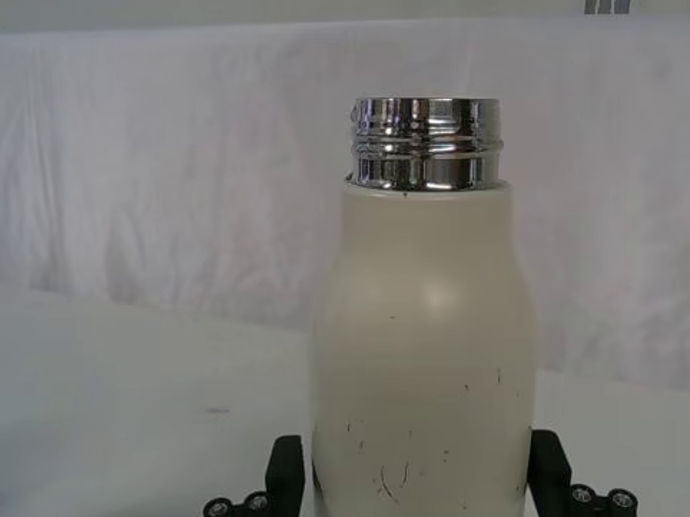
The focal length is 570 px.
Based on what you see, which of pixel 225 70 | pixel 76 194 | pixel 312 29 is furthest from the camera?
pixel 76 194

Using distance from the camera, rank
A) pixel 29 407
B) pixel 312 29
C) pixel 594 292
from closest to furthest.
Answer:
pixel 29 407
pixel 594 292
pixel 312 29

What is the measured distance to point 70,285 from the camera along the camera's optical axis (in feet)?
2.581

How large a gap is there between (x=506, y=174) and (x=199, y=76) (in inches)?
13.84

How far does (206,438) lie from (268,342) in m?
0.168

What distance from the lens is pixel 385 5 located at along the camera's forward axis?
2.577 ft

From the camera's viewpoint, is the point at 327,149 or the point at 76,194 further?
the point at 76,194

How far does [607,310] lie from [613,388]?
9.3cm

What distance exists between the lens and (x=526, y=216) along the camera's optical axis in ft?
1.734

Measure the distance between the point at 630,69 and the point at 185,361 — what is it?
0.470m

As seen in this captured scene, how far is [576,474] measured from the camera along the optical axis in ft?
1.132

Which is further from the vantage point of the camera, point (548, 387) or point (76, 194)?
point (76, 194)

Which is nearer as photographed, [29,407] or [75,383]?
[29,407]

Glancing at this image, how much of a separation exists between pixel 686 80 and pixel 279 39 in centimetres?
38.8

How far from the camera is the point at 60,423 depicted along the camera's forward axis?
0.426m

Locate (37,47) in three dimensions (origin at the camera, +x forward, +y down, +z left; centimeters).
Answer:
(72.2, -25.7, 37.3)

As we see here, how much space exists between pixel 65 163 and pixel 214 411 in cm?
46.3

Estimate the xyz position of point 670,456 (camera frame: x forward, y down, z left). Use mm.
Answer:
(359, 134, -220)

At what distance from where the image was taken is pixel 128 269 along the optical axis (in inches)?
29.23

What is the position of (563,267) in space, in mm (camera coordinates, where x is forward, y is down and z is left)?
(526, 8, -210)

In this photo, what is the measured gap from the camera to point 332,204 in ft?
1.986

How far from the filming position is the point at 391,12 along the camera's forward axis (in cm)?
78.4

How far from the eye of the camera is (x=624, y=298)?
20.11 inches
